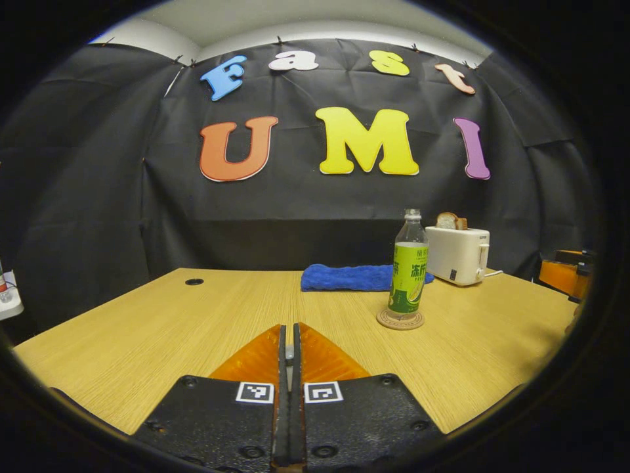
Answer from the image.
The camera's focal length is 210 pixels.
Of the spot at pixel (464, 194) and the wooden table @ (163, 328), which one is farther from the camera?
the spot at pixel (464, 194)
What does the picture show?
A gripper with orange fingers faces a wooden table holding a bottle, a blue cloth and a toaster, with colourful letters on a black backdrop behind.
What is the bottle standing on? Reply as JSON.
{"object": "bottle", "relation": "on", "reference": "round coaster"}
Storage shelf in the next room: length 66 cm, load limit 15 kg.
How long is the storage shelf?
The storage shelf is 66 cm long.
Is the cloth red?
No, it's blue.
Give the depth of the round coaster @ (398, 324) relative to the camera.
295mm
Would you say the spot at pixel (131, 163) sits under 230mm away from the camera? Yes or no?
no
